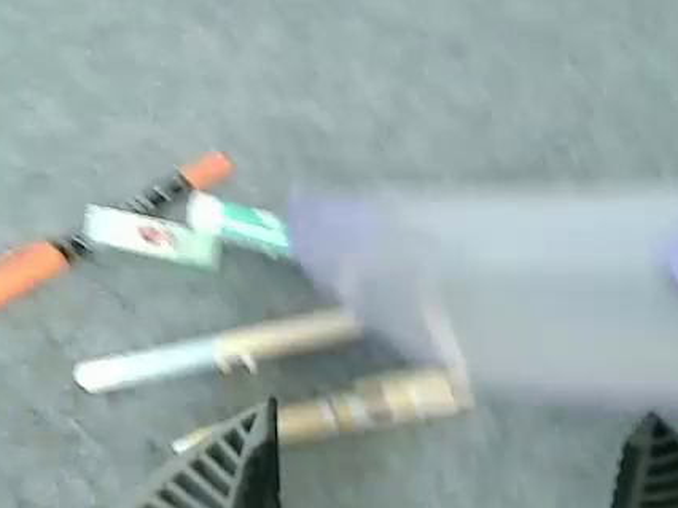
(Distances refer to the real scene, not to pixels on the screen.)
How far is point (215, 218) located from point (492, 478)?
150 mm.
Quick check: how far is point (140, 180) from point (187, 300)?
59 mm.
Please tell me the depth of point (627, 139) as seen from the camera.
386 mm.
